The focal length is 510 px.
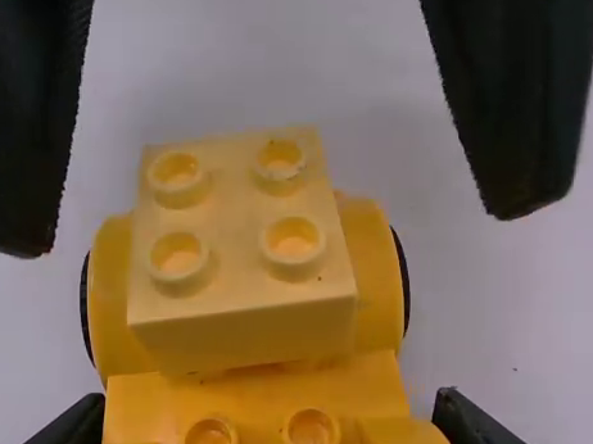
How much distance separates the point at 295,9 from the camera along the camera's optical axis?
0.21m

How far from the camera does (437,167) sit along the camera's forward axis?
152mm

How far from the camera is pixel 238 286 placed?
2.68 inches

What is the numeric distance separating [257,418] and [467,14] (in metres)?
0.07

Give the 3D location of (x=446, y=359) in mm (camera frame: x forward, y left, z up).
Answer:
(113, -33, -31)

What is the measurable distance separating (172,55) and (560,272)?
0.484 feet

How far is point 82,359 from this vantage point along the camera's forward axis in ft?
0.36

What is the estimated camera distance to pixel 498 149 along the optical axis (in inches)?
2.51

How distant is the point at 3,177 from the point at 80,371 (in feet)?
0.22

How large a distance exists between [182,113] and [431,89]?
0.09m

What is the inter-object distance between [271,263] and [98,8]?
0.19m

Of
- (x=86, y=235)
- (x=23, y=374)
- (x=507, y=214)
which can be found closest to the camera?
(x=507, y=214)

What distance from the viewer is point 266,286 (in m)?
0.07

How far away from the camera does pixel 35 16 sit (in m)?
0.07

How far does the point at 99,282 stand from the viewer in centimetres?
8.6

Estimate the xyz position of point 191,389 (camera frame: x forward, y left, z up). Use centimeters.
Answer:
(8.3, 1.8, -2.8)

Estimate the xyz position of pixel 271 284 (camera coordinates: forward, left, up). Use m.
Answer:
(0.068, 0.003, -0.008)

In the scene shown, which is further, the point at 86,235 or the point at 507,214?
the point at 86,235

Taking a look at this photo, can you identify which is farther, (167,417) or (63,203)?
(63,203)

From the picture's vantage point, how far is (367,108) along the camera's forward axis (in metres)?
0.17

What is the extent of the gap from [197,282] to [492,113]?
0.04 meters

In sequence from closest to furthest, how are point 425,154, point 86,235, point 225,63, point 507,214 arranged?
point 507,214 → point 86,235 → point 425,154 → point 225,63

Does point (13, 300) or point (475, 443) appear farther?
point (13, 300)
